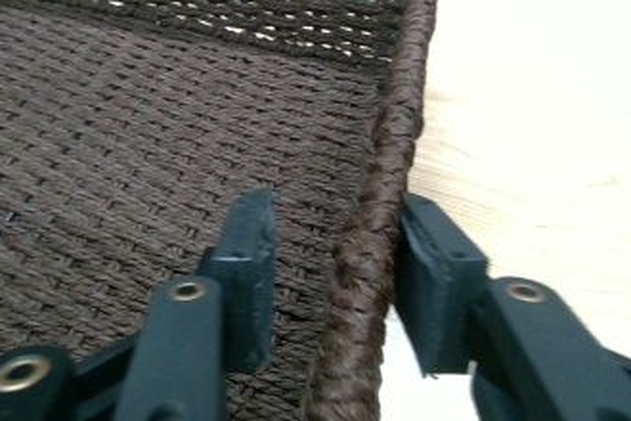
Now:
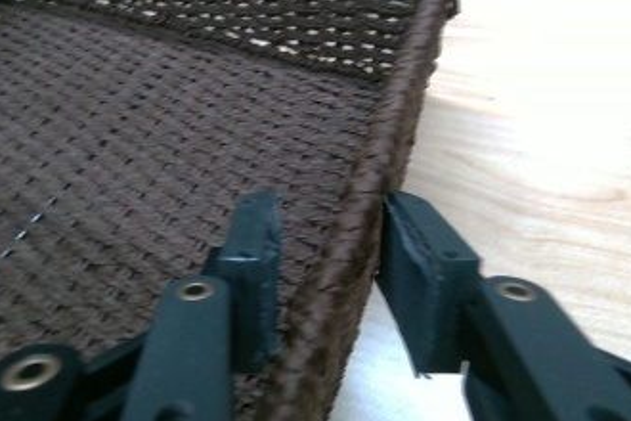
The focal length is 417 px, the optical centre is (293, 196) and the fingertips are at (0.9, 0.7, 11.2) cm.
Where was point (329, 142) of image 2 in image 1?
[315, 124]
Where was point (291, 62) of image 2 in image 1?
[269, 48]
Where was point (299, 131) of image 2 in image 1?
[283, 114]
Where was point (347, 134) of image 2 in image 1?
[332, 116]
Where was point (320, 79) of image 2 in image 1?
[299, 64]
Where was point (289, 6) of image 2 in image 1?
out of view
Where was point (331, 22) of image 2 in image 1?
[309, 5]
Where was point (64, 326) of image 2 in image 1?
[51, 326]
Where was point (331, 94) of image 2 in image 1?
[313, 78]
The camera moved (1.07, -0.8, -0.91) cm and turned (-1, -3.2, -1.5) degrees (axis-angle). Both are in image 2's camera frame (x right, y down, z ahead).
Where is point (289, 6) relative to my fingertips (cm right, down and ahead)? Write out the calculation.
Match in image 1: out of view, so can't triangulate
Depth ~ 25.8 cm
Right of the camera = (x - centre x) * depth / focal length = (289 - 293) * 25.8 / 417 = -0.2 cm
Down from the camera = (y - centre y) * depth / focal length = (6 - 196) * 25.8 / 417 = -11.8 cm
Offset = (right, down, depth) - fingertips = (-0.2, -11.8, 25.8) - (0.9, 0.7, 11.2) = (-1.1, -12.5, 14.6) cm
Between the fingers? no
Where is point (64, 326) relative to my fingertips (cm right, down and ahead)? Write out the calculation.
Match in image 1: (51, 326)
Lens distortion: small, but the shift is too small to rely on once the turn is undone
Depth ~ 19.1 cm
Right of the camera = (x - centre x) * depth / focal length = (64 - 293) * 19.1 / 417 = -10.5 cm
Down from the camera = (y - centre y) * depth / focal length = (326 - 196) * 19.1 / 417 = 6.0 cm
Offset = (right, down, depth) - fingertips = (-10.5, 6.0, 19.1) - (0.9, 0.7, 11.2) = (-11.4, 5.3, 7.9) cm
Between the fingers? no
